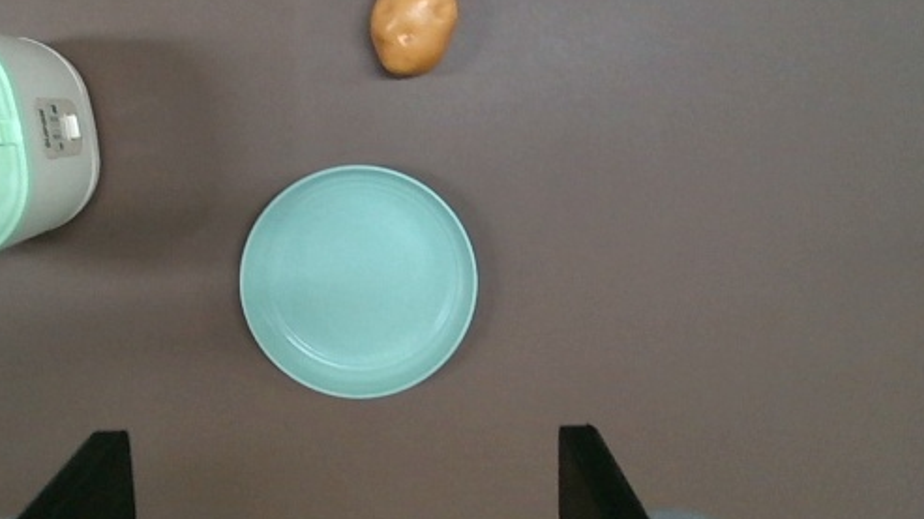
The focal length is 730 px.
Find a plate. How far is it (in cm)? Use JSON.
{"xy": [358, 265], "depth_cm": 62.0}
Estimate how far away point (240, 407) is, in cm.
63.8
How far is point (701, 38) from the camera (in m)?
0.609
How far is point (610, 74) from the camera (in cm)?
61.2
